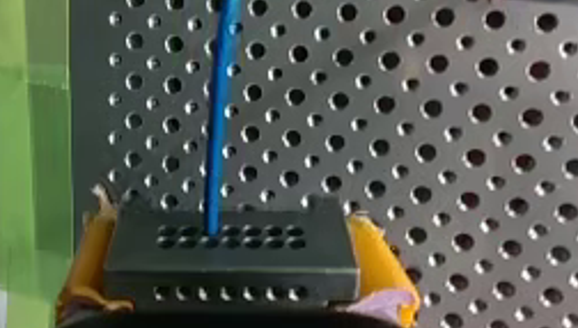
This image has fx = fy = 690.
The surface at [535, 127] lies at roughly 30.5 cm from the camera.
From the surface at [501, 40] to the surface at [478, 37] it is 0.9 cm.
Looking at the surface at [163, 262] and the surface at [478, 37], the one further back is the surface at [478, 37].
Seen from the camera, the surface at [338, 92] lies at a depth of 31.6 cm.
